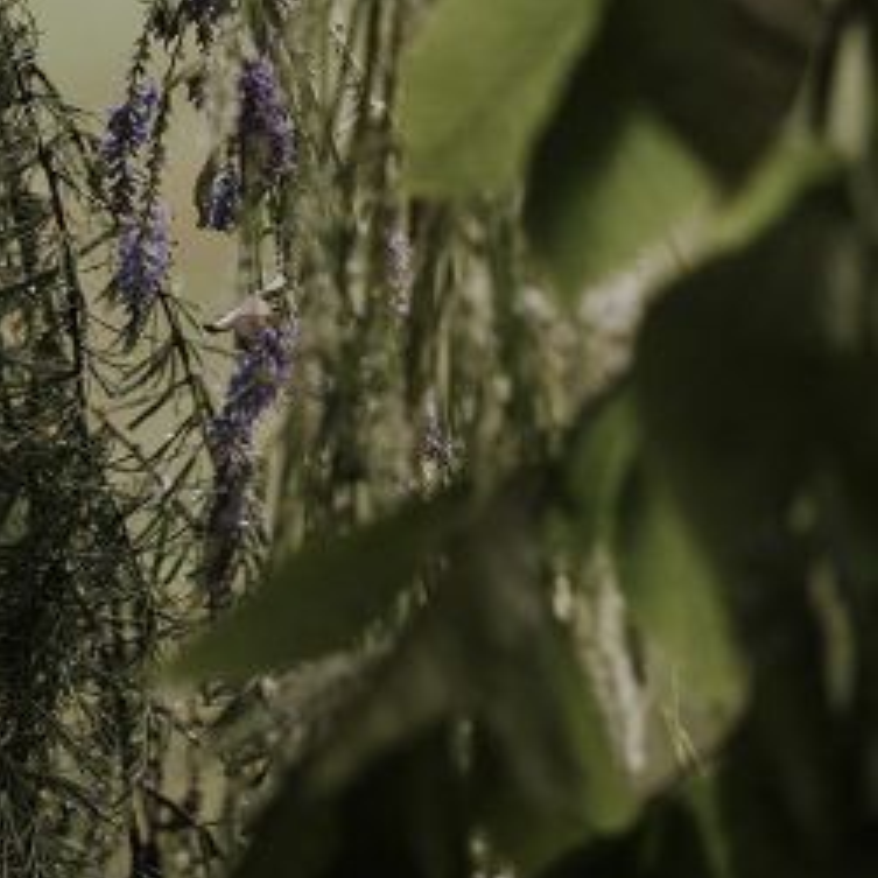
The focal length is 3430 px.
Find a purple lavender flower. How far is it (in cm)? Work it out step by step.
Location: (239, 442)
Edges: (211, 603), (267, 323)
Span in pixels = sqrt((267 - 211)^2 + (603 - 323)^2) = 286 px
Physical span ≈ 8.6 cm
Depth = focal length * physical span / span in pixels = 3430 * 8.6 / 286 = 103.1 cm
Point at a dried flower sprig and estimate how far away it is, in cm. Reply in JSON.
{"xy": [218, 47], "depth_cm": 100.3}
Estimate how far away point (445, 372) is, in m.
0.905
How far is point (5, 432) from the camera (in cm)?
109.5
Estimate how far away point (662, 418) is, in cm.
70.0
